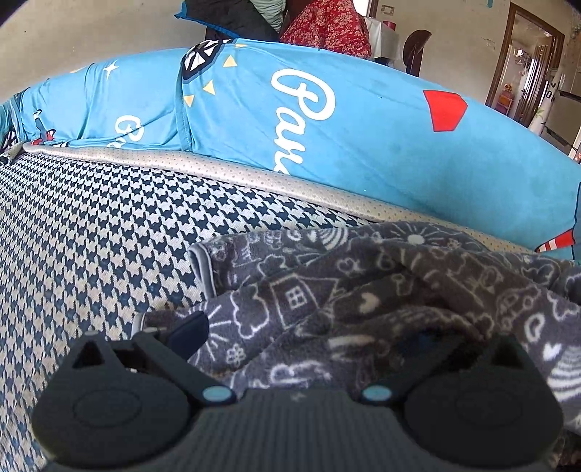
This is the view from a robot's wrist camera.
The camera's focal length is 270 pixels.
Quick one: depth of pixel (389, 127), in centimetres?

Approx. 28 cm.

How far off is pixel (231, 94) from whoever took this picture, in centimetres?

Approx. 30 cm.

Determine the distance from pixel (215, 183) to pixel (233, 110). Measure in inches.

Approx. 4 in.

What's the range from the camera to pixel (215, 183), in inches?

Approx. 13 in.

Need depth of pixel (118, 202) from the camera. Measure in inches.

Approx. 11 in.

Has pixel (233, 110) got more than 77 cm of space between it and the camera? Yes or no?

No.

